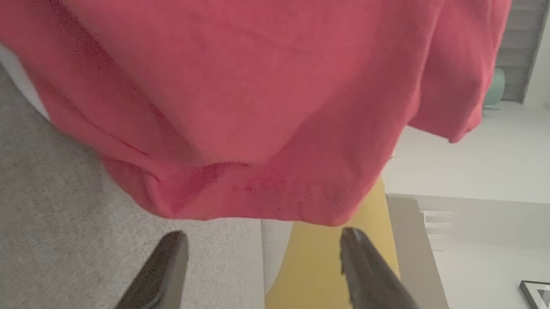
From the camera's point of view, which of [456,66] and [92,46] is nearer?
[92,46]

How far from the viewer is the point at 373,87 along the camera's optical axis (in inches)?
4.46

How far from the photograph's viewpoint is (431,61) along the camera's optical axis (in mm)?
126

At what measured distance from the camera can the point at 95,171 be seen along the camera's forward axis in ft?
0.478

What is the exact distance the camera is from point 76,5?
0.075 metres

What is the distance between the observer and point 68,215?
0.133 m

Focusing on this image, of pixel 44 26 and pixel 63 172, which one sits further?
pixel 63 172

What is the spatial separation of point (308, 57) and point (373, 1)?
1.9cm

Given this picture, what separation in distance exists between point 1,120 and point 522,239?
96.71 inches

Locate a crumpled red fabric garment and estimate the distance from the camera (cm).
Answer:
(245, 49), 8.9 cm

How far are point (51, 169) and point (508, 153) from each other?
9.675 ft

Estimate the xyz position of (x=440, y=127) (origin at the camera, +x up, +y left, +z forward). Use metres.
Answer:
(0.009, -0.059, 0.142)

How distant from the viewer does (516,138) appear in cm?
284.8

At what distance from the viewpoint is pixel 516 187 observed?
84.69 inches

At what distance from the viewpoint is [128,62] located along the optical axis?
0.085 m

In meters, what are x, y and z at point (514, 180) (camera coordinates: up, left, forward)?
(-0.149, -1.372, 2.243)

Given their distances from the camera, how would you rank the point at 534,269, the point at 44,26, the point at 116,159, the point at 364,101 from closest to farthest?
the point at 44,26
the point at 364,101
the point at 116,159
the point at 534,269

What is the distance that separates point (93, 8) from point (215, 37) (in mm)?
24
